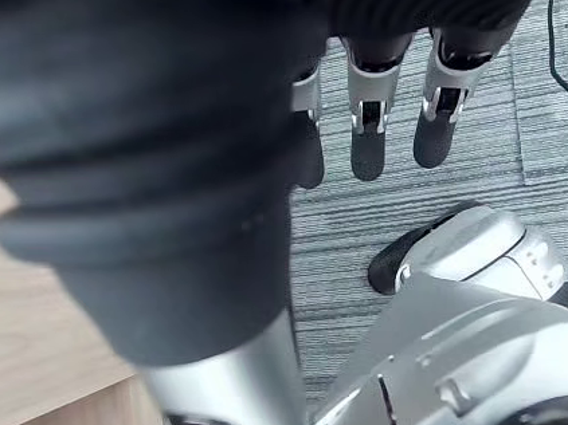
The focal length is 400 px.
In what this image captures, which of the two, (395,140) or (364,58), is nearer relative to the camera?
(364,58)

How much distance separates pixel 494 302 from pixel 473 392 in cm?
5.2

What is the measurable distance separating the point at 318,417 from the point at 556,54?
0.601 meters

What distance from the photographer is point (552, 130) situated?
1.758 feet

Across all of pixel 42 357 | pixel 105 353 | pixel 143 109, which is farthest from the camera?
pixel 105 353

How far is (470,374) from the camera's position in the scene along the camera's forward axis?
0.115 m

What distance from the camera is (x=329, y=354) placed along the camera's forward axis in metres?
0.599

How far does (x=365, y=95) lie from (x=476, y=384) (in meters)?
0.114

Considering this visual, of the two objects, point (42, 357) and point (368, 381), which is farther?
point (42, 357)

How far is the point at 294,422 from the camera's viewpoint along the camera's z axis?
66 mm

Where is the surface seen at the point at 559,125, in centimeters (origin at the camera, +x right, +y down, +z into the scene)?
(36.7, -11.6, 53.4)

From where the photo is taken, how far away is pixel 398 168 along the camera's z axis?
0.593 meters

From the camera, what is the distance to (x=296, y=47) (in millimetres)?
55

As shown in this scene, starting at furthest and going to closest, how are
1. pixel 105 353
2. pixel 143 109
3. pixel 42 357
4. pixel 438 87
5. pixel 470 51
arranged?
1. pixel 105 353
2. pixel 42 357
3. pixel 438 87
4. pixel 470 51
5. pixel 143 109

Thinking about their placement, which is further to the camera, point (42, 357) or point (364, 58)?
point (42, 357)

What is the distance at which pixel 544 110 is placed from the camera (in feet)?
1.776

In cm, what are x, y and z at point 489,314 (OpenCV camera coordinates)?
(7.4, 3.7, 13.9)

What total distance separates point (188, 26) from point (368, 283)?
57.7 centimetres

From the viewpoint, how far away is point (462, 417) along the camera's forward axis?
0.106 m

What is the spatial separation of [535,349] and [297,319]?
20.60 inches

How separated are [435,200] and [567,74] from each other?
23.1 cm

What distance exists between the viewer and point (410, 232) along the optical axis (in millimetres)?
569

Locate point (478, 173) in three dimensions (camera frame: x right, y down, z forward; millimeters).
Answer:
(271, -54, 560)
